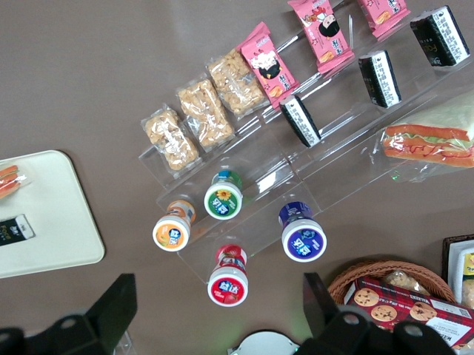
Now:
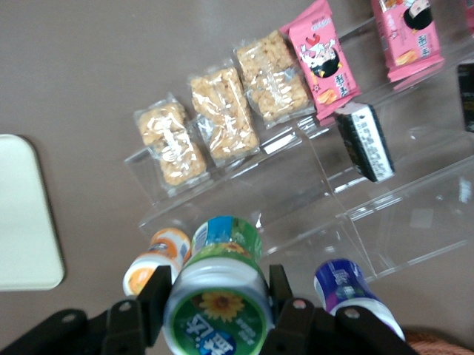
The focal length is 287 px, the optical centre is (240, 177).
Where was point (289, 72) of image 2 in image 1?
[248, 77]
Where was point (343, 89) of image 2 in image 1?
[286, 84]
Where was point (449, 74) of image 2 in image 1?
hidden
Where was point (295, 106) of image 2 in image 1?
[255, 101]
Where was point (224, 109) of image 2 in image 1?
[205, 110]
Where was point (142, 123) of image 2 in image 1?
[147, 128]
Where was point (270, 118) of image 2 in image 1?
[239, 112]
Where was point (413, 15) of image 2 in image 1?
[325, 27]
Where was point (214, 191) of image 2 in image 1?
[208, 171]
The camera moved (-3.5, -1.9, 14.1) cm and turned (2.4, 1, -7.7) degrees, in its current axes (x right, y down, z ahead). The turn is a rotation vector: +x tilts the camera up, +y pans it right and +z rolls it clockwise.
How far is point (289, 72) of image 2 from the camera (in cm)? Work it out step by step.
Match in image 1: (248, 77)
Lens distortion: small
With the camera's turn undone = (248, 77) rotated by (-2.4, -1, 7.7) degrees = (255, 92)
Disparity in x = 255 - 289 = -34 px
Pixels from centre = 255 - 240 = 15 px
Depth = (focal length * move right - pixels from centre * move ahead) / disparity = (287 * (-3.5) - 15 * 14.1) / (-34) = (-1004.5 - 211.5) / (-34) = -1216 / (-34) = 35.8 cm
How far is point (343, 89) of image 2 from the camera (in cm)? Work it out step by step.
Match in image 1: (286, 84)
Lens distortion: small
With the camera's turn undone = (286, 84) rotated by (-2.4, -1, 7.7) degrees = (291, 104)
Disparity in x = 291 - 343 = -52 px
Pixels from centre = 291 - 240 = 51 px
Depth = (focal length * move right - pixels from centre * move ahead) / disparity = (287 * (-3.5) - 51 * 14.1) / (-52) = (-1004.5 - 719.1) / (-52) = -1723.6 / (-52) = 33.1 cm
